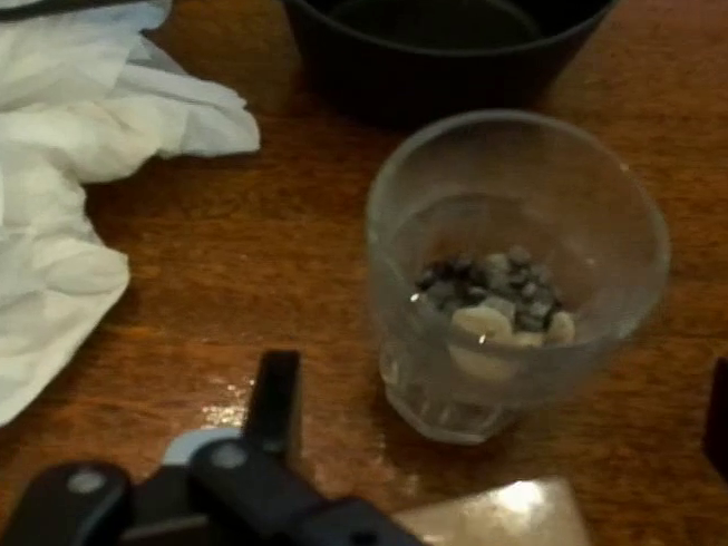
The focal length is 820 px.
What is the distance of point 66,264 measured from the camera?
17.9cm

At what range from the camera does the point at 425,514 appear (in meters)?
0.14

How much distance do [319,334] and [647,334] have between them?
0.08 meters

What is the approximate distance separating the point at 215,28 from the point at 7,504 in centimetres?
14.7

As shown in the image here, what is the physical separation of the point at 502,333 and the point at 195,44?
5.59 inches

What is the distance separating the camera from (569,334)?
160 millimetres

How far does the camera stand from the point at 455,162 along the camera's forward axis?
0.16 metres

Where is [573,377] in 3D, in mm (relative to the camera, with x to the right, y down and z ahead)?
(36, 18, 140)

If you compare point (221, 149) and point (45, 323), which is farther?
point (221, 149)

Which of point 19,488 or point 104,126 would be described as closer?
point 19,488

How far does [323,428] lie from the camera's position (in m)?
0.18

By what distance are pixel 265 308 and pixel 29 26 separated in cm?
8.7

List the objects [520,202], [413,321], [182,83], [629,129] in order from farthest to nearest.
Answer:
1. [629,129]
2. [182,83]
3. [520,202]
4. [413,321]

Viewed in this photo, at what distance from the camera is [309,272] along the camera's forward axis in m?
0.20

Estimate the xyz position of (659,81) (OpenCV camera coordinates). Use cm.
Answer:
(8.8, -5.7, 24.8)

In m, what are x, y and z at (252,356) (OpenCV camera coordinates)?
(-0.026, 0.019, 0.190)

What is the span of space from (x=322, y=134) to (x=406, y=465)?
96 millimetres

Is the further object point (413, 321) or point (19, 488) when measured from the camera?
point (19, 488)

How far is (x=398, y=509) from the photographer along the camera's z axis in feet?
0.57

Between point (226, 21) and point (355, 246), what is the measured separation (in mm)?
88

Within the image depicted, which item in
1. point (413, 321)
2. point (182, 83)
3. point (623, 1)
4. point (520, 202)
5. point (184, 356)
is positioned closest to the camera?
point (413, 321)

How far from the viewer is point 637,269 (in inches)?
5.75

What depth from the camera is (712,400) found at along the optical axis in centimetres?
16.1
